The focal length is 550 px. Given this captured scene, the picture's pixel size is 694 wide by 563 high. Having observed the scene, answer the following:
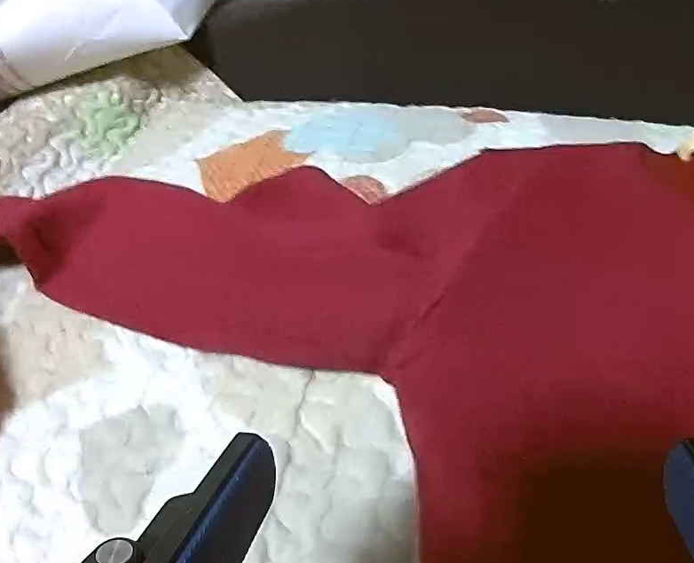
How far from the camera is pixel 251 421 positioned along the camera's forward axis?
25.2 centimetres

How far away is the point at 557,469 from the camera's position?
0.642 feet

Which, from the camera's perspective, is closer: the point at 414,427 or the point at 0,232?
the point at 414,427

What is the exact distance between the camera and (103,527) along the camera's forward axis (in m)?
0.22

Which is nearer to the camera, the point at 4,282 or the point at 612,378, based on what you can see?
the point at 612,378

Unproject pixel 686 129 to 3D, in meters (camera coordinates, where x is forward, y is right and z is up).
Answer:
(0.392, 0.282, 0.136)

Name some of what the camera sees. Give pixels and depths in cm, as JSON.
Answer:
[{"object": "black block", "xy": [522, 19], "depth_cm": 41.5}, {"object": "quilted bedspread", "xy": [193, 418], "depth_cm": 25.8}]

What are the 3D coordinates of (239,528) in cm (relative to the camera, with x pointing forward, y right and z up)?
(9.6, -2.2, -4.6)

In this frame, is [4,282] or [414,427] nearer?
[414,427]

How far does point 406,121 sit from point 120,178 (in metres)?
0.23

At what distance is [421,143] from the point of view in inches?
15.82

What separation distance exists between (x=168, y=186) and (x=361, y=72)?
0.745ft

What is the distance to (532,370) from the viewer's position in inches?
8.97

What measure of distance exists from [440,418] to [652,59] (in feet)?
1.22

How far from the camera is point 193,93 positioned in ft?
1.81

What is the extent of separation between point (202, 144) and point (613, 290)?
0.35 metres

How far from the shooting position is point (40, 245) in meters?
0.33

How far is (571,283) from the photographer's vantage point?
25.6 cm
